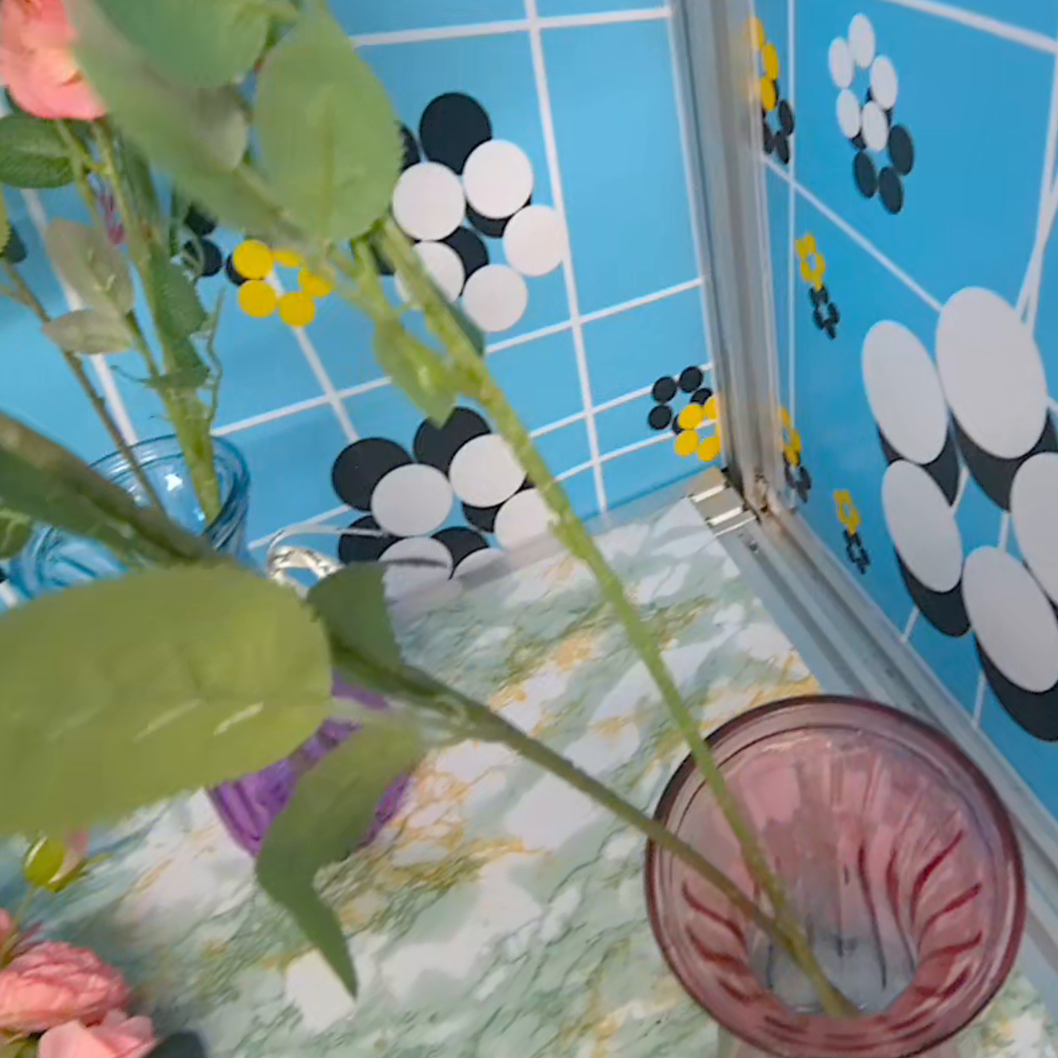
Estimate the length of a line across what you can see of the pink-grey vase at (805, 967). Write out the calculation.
Actual span ≈ 7.9 cm
Opposite edges: (655, 932), (982, 1008)
Apparent span = √((982 - 655)² + (1008 - 932)²) = 336 px
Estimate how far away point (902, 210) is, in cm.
44.2
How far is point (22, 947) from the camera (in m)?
0.495
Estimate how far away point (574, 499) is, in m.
0.698
